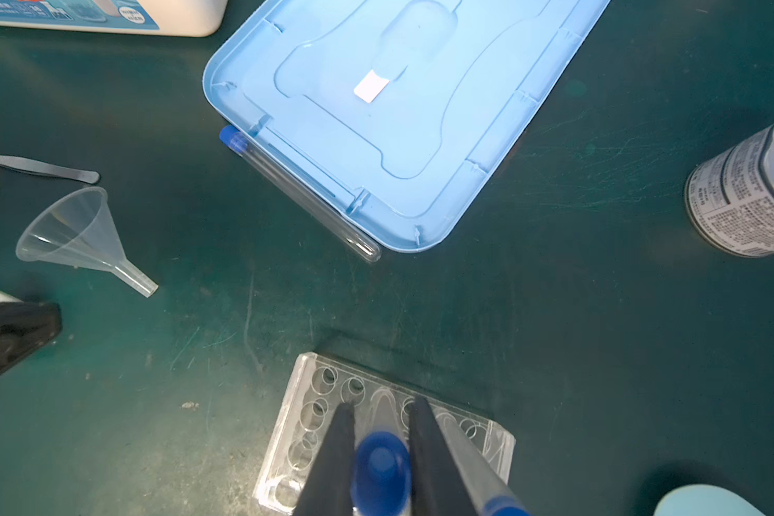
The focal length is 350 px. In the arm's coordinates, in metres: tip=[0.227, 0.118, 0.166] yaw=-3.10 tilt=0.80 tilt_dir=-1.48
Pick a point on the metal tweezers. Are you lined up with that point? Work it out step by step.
Metal tweezers: at (28, 166)
Spot straight below the gripper: (371, 417)
Error right in the picture ≈ -0.294 m
Error up in the picture ≈ 0.149 m
Picture right, in the arm's axes = (cos(yaw), sin(yaw)) = (cos(-3.10), sin(-3.10)) = (-0.999, -0.042)
Picture up, in the arm's axes = (-sin(yaw), cos(yaw)) = (0.042, -0.999)
Move = error right * picture right + error up * picture up = -0.294 * (-0.999, -0.042) + 0.149 * (0.042, -0.999) = (0.300, -0.137) m
New position = tip + move = (0.227, 0.118) + (0.300, -0.137) = (0.527, -0.019) m
Length of the move = sqrt(0.300^2 + (-0.137)^2) = 0.330 m
Lined up (within 0.02 m)? 0.330 >= 0.02, so no
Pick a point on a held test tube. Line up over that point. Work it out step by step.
Held test tube: at (381, 475)
Spot straight below the gripper: (371, 417)
Error right in the picture ≈ 0.003 m
Error up in the picture ≈ -0.008 m
Picture right, in the arm's axes = (cos(yaw), sin(yaw)) = (cos(-3.10), sin(-3.10)) = (-0.999, -0.042)
Picture up, in the arm's axes = (-sin(yaw), cos(yaw)) = (0.042, -0.999)
Move = error right * picture right + error up * picture up = 0.003 * (-0.999, -0.042) + (-0.008) * (0.042, -0.999) = (-0.003, 0.008) m
New position = tip + move = (0.227, 0.118) + (-0.003, 0.008) = (0.224, 0.126) m
Length of the move = sqrt((-0.003)^2 + 0.008^2) = 0.009 m
Lined up before the move (within 0.02 m)? 0.009 < 0.02, so yes
